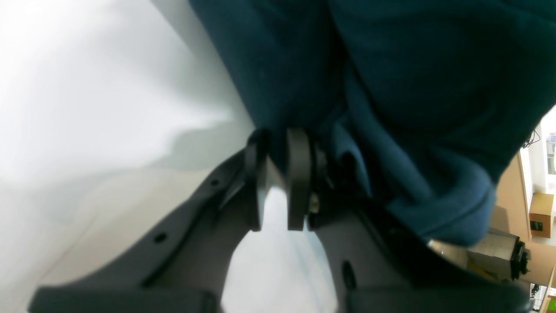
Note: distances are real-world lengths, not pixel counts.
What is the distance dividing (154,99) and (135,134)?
0.047 ft

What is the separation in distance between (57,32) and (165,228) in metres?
0.064

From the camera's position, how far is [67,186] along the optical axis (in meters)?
0.075

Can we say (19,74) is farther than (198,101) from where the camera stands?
No

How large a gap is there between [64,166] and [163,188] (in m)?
0.030

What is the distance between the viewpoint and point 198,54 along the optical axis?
0.301 feet

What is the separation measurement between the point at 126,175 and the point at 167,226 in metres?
0.035

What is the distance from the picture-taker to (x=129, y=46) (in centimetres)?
7.8

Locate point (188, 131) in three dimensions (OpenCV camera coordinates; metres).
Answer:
(-0.038, -0.011, 0.094)

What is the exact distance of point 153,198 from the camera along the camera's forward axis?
0.091 m

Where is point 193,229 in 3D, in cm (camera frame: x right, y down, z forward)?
(-2.4, 1.9, 6.4)

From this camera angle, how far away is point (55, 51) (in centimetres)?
6.7

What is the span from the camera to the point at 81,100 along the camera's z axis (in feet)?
0.237

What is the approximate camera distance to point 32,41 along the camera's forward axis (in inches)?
2.49

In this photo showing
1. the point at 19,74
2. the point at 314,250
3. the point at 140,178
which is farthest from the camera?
the point at 314,250

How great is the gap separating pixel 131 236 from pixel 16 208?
0.108ft

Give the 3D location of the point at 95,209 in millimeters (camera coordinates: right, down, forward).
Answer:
(-64, 17, 80)

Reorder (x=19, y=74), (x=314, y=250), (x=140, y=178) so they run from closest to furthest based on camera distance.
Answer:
1. (x=19, y=74)
2. (x=140, y=178)
3. (x=314, y=250)

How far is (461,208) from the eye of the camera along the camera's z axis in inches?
3.74

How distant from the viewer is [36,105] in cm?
6.6

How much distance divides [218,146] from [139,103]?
0.108ft

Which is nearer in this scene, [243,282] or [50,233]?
[50,233]

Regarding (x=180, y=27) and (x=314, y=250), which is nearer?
(x=180, y=27)
